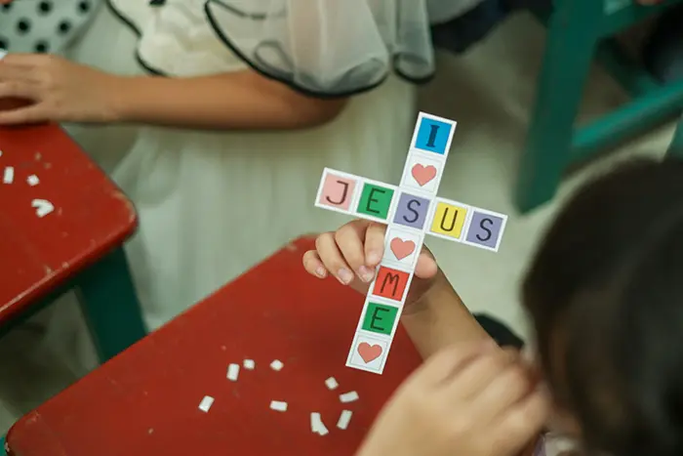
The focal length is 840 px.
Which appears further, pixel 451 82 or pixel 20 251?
pixel 451 82

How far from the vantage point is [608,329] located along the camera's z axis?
0.43 m

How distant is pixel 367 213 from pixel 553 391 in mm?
186

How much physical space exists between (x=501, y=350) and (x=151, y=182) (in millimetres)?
543

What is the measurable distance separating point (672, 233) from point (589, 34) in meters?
0.85

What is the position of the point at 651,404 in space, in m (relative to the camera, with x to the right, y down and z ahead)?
(0.15, 0.09, 0.42)

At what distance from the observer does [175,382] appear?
0.67 meters

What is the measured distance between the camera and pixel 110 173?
997 mm

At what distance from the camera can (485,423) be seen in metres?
0.53

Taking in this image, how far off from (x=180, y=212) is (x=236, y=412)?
0.38 metres

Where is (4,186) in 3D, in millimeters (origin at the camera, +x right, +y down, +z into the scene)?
(-302, -37, 750)

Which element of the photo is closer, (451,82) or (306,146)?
(306,146)

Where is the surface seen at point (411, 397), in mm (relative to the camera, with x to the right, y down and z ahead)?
(45, 110, 543)

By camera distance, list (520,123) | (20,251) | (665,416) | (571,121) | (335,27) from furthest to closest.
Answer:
(520,123), (571,121), (335,27), (20,251), (665,416)

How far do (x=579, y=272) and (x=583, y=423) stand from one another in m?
0.09

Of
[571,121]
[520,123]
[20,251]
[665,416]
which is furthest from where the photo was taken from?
[520,123]

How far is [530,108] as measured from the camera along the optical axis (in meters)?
1.60

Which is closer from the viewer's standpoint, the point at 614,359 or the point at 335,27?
the point at 614,359

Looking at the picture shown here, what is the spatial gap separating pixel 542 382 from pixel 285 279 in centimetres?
28

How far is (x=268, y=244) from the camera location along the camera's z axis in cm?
103

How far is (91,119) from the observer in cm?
91

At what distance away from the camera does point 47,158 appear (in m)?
0.77

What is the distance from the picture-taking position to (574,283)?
445 millimetres
